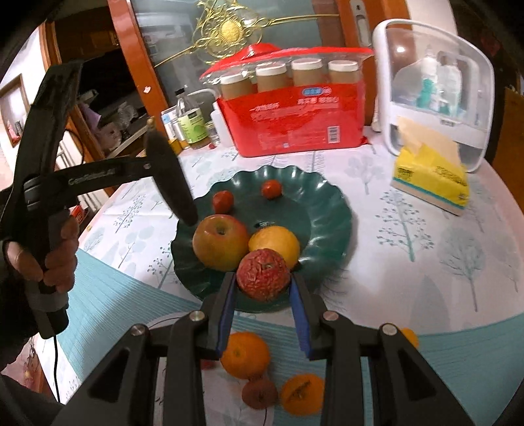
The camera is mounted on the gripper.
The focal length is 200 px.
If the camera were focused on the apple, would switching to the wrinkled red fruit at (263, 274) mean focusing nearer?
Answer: yes
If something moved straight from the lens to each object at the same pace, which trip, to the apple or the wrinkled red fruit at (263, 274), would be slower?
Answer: the apple
